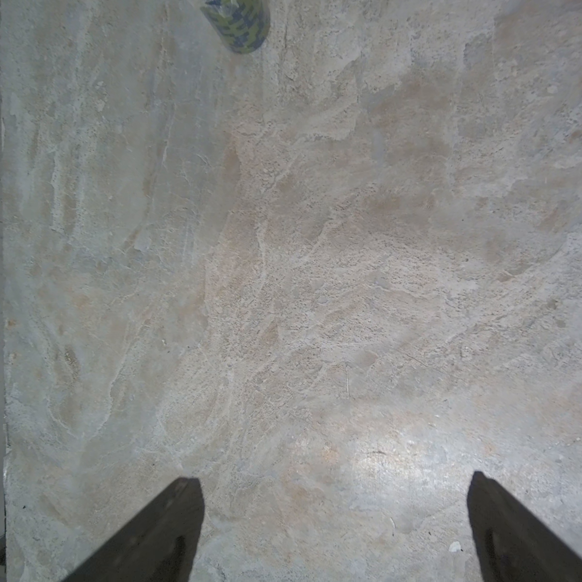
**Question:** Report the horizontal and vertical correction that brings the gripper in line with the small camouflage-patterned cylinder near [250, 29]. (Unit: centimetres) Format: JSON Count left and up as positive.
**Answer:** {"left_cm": 6.0, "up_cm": 14.2}

